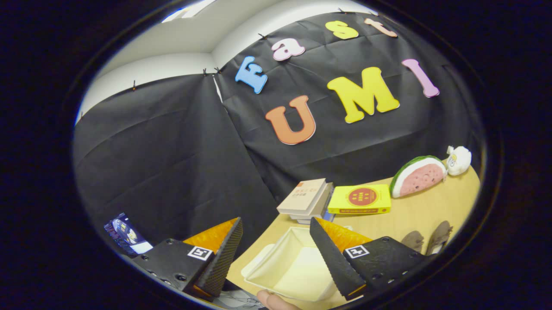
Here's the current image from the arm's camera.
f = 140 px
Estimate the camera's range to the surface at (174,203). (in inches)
approximately 25.1 in
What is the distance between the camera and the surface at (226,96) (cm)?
approximately 113.3 cm
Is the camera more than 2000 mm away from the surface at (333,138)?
no
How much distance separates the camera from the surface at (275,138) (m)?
approximately 0.998 m
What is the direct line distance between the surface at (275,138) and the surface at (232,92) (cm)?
approximately 69.6 cm
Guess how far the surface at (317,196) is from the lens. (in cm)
approximately 58.5 cm
